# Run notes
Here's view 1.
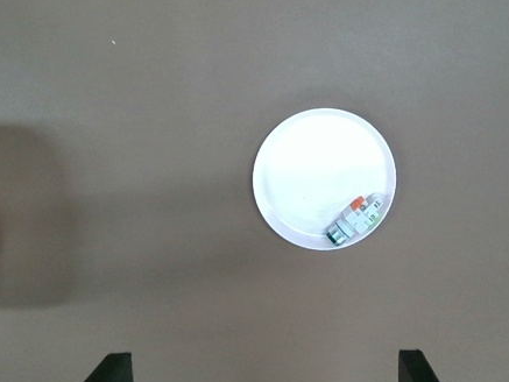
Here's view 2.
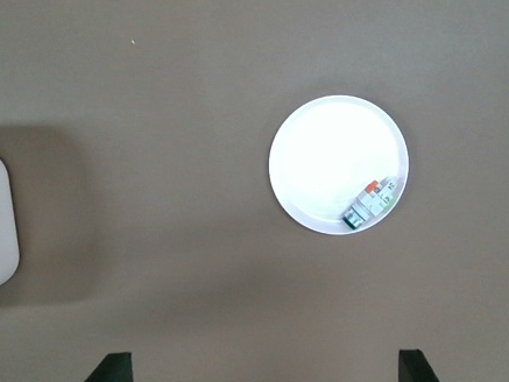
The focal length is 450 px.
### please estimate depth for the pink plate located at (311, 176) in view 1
I'd say 59.4 cm.

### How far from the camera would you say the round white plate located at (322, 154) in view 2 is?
I'd say 60.7 cm.

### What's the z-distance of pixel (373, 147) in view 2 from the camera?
Pixel (373, 147) in view 2 sits about 59.8 cm away.

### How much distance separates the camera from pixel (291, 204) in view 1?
Maybe 60.1 cm.

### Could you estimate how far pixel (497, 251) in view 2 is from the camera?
Estimated at 59.8 cm.

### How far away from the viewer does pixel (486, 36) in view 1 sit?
Roughly 54.4 cm.

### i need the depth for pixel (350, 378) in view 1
I'd say 64.0 cm.

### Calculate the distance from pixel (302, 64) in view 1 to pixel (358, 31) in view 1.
About 8.2 cm apart.

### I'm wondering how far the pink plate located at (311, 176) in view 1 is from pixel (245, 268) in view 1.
My estimate is 15.7 cm.

